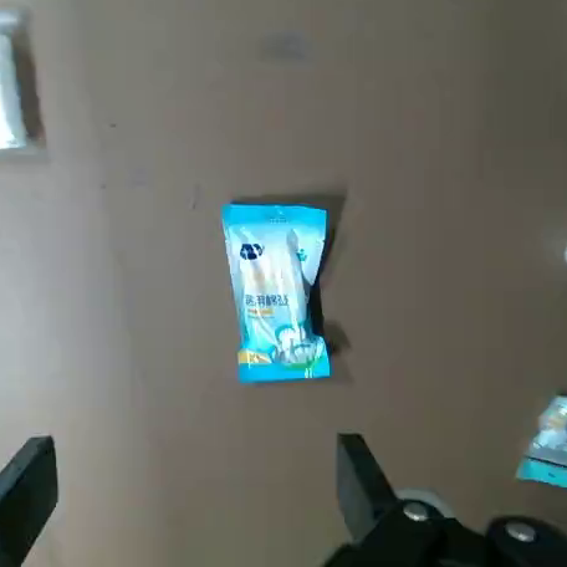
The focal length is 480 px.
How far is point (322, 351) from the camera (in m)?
0.456
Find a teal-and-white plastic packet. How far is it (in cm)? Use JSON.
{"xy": [272, 243], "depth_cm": 43.8}
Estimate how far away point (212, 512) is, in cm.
52.5
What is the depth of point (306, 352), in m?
0.456
